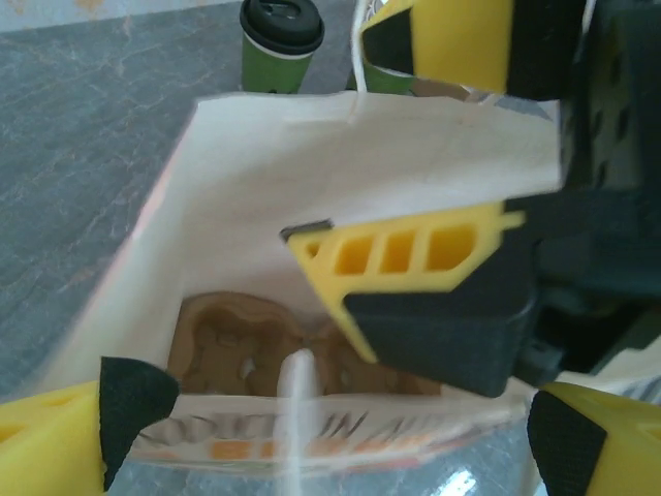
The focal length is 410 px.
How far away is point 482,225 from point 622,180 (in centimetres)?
2.7

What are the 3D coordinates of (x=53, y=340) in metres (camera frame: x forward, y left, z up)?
(0.327, 0.221, -0.074)

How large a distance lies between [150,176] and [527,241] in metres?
0.418

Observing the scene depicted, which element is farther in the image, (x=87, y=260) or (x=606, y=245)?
(x=87, y=260)

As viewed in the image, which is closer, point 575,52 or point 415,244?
point 415,244

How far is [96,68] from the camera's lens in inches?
18.09

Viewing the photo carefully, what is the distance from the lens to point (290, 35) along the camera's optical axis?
40.1 cm

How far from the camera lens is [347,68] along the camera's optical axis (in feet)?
1.926

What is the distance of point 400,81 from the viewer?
469mm

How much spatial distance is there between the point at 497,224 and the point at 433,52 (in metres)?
0.110

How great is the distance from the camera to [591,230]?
6.4 centimetres

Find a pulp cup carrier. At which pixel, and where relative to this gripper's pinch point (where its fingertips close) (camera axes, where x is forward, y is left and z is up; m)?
[243,341], offset (0.240, 0.069, -0.041)

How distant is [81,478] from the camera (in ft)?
0.251

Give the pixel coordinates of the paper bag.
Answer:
(310,165)

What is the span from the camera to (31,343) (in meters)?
0.321

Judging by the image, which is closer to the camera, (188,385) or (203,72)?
(188,385)

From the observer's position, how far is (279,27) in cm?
39.7

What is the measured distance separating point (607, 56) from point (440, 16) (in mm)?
69

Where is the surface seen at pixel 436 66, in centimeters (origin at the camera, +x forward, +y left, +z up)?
(16.2, -4.4, 7.3)
